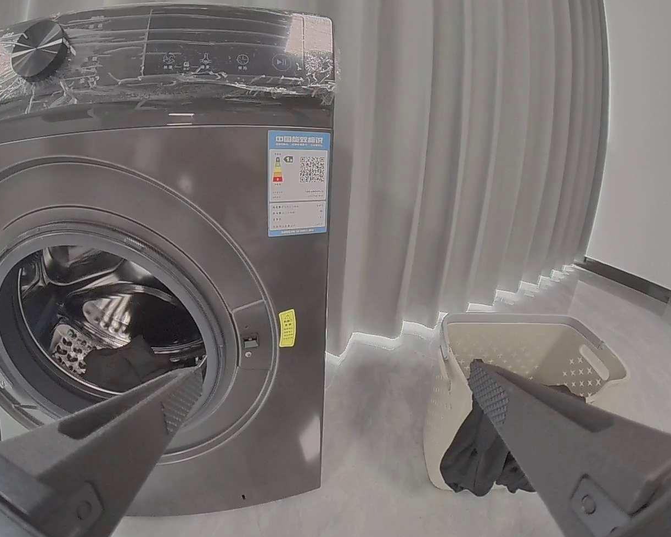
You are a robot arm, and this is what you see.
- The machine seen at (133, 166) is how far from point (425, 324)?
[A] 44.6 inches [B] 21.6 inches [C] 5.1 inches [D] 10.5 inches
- A
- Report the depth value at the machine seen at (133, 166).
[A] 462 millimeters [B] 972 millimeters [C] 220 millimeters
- C
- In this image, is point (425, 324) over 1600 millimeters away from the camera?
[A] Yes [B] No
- B
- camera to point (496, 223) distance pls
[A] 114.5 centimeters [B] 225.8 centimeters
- A
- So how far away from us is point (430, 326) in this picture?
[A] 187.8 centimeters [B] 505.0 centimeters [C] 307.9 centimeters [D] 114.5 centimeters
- D
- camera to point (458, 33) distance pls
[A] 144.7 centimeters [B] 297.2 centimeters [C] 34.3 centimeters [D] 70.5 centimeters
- D
